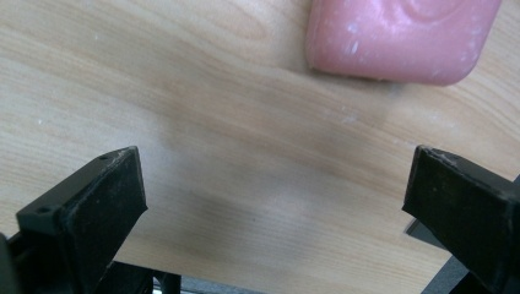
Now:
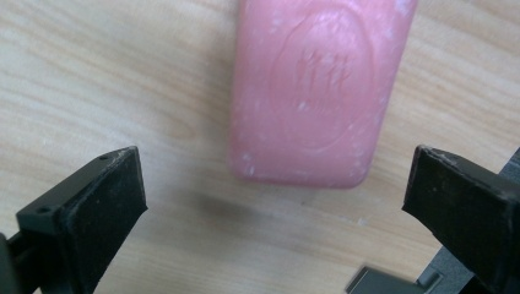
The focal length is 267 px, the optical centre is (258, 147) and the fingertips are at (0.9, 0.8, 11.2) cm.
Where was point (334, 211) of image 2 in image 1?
[405, 136]
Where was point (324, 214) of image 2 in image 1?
[394, 140]
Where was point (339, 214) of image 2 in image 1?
[409, 141]
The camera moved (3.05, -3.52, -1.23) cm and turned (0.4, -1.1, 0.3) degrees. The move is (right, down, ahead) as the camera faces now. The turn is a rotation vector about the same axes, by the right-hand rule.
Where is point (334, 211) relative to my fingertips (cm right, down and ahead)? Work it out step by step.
In image 1: (405, 136)
Lens distortion: small
Corrected for the turn = (405, 136) rotated by (-0.4, 1.1, -0.3) degrees = (412, 137)
Disparity in x = 412 − 334 = 78 px
Pixels from centre = 412 − 258 = 154 px
Depth = (focal length × move right − pixels from centre × move ahead) ÷ disparity = (267 × 3.05 − 154 × (-1.23)) ÷ 78 = (814.35 − (-189.42)) ÷ 78 = 1003.77 ÷ 78 = 12.9 cm
Right of the camera = (x − centre x) × depth ÷ focal length = (334 − 258) × 12.9 ÷ 267 = 3.7 cm
Down from the camera = (y − centre y) × depth ÷ focal length = (211 − 147) × 12.9 ÷ 267 = 3.1 cm
Offset = (right, down, depth) − fingertips = (3.7, 3.1, 12.9) − (0.9, 0.8, 11.2) = (2.8, 2.3, 1.7) cm
Would closing now pinch that exact spot? no
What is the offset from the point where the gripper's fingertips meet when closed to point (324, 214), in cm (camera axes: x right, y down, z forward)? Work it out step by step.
In image 1: (394, 140)
Lens distortion: small
Corrected for the turn = (394, 140) rotated by (-0.4, 1.1, -0.3) degrees = (400, 141)
Disparity in x = 400 − 324 = 76 px
Pixels from centre = 400 − 258 = 142 px
Depth = (focal length × move right − pixels from centre × move ahead) ÷ disparity = (267 × 3.05 − 142 × (-1.23)) ÷ 76 = (814.35 − (-174.66)) ÷ 76 = 989.01 ÷ 76 = 13.0 cm
Right of the camera = (x − centre x) × depth ÷ focal length = (324 − 258) × 13.0 ÷ 267 = 3.2 cm
Down from the camera = (y − centre y) × depth ÷ focal length = (214 − 147) × 13.0 ÷ 267 = 3.3 cm
Offset = (right, down, depth) − fingertips = (3.2, 3.3, 13.0) − (0.9, 0.8, 11.2) = (2.3, 2.5, 1.8) cm
Would closing now pinch that exact spot? no
